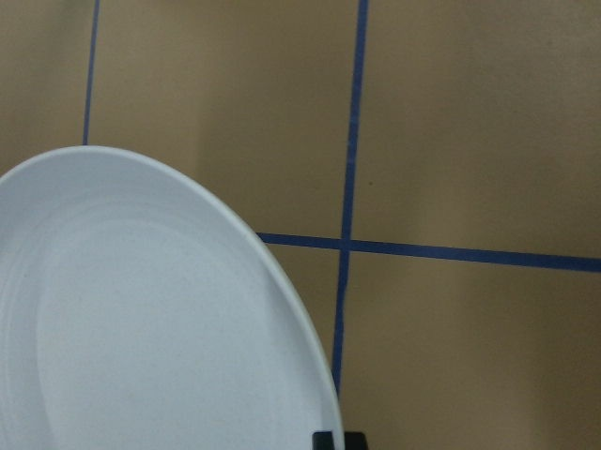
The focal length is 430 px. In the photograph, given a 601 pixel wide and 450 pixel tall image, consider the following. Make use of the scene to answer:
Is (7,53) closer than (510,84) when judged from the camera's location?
No

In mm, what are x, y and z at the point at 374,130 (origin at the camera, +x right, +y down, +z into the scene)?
(66, -85, 398)

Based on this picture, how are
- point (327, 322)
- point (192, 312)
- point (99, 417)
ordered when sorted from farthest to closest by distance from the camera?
point (327, 322) → point (99, 417) → point (192, 312)

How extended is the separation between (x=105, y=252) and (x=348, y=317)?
25.3cm

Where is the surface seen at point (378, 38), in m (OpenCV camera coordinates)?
(0.071, -0.171, 0.401)

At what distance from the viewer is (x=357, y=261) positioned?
15.65 inches

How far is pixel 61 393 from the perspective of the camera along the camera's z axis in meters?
0.213

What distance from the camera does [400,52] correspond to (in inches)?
15.37

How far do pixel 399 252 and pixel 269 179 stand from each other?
15.6 centimetres

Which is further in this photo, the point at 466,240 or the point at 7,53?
the point at 7,53

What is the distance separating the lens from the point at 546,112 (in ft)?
1.091

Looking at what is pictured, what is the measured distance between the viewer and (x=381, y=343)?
0.381 m

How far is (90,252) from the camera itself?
0.643 ft

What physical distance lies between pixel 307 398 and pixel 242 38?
0.421 m

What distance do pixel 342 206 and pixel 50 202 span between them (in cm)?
26.4

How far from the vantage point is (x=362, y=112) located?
404mm

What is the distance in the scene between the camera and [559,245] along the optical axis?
0.323 m

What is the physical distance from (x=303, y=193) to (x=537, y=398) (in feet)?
0.850

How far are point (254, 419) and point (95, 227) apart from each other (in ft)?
0.354

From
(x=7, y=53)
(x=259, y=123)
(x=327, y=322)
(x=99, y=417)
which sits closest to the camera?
(x=99, y=417)

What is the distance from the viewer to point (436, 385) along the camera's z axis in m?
0.357

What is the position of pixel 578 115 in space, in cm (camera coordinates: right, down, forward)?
(20.6, -8.0, 32.2)
